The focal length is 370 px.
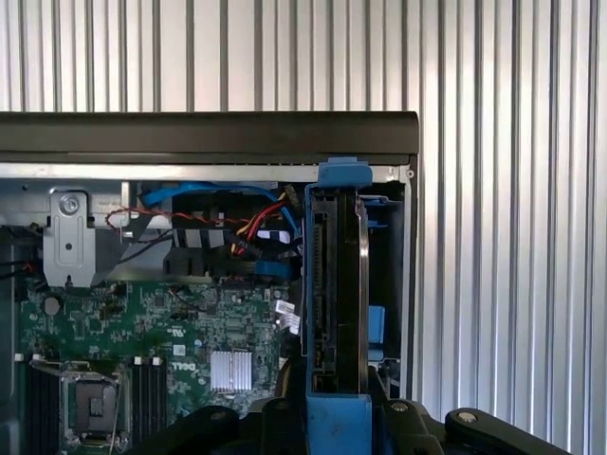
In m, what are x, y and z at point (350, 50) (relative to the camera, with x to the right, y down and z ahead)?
(0.053, -0.204, 0.417)

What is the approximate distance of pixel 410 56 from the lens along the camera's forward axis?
41.4cm

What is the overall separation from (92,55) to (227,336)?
1.191ft

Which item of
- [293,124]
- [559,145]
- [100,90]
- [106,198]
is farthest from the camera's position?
[100,90]

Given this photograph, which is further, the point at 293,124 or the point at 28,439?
the point at 28,439

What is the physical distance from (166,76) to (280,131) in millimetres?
258

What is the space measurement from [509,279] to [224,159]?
344mm

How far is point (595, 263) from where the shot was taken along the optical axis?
408mm

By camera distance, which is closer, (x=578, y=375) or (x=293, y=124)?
(x=293, y=124)

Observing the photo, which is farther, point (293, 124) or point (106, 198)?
point (106, 198)

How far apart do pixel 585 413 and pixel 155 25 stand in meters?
0.66

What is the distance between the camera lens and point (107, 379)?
16.35 inches

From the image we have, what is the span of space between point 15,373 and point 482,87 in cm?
61.4

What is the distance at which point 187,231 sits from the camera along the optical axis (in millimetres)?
325

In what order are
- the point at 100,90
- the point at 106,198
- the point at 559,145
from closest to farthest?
the point at 106,198 < the point at 559,145 < the point at 100,90

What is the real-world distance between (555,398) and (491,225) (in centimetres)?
20.9

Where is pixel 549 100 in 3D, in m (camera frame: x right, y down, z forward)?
(0.271, -0.145, 0.406)

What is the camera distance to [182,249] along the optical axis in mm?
330

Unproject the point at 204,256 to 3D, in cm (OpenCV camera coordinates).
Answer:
(-8.7, 2.2, 32.9)

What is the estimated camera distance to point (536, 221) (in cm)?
41.1

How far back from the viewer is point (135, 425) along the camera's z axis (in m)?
0.42

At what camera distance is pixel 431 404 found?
0.42 m

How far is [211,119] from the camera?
0.25 metres
